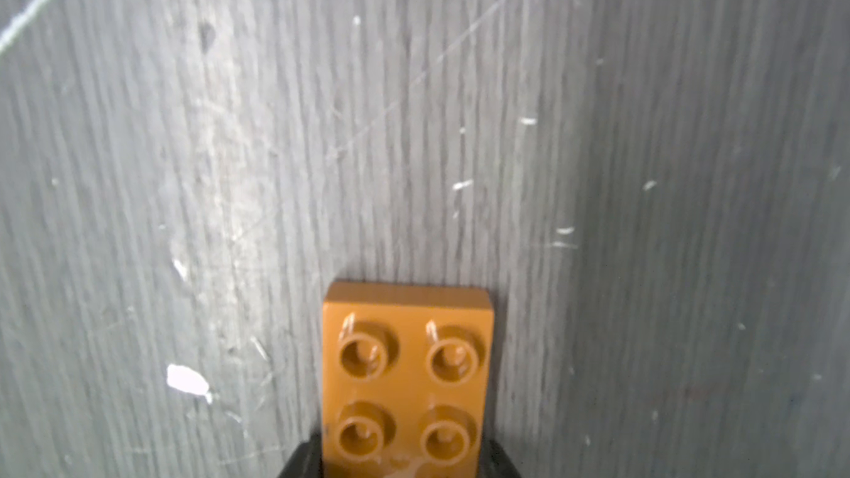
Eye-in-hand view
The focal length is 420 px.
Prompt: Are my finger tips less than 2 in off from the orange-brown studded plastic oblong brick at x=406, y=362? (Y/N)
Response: Y

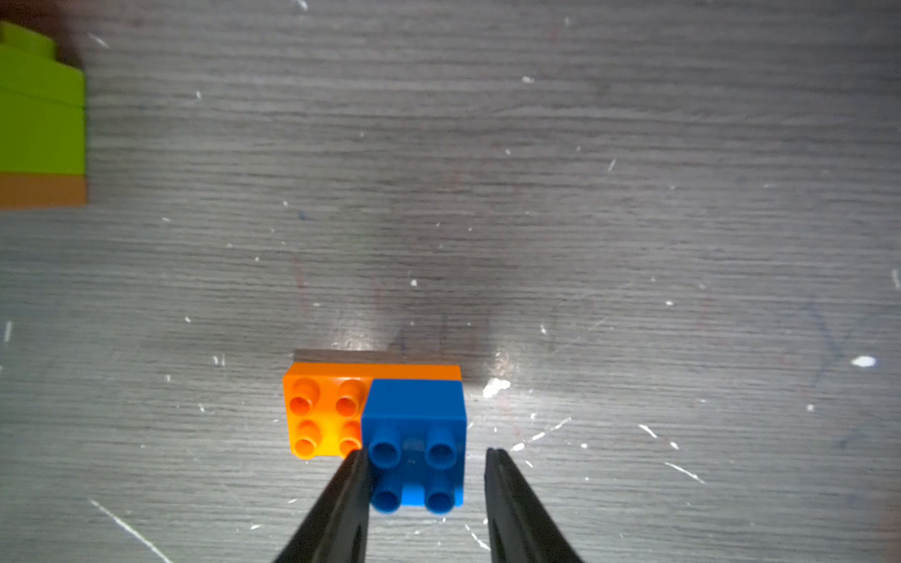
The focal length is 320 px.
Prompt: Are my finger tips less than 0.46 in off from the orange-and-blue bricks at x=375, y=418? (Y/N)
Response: N

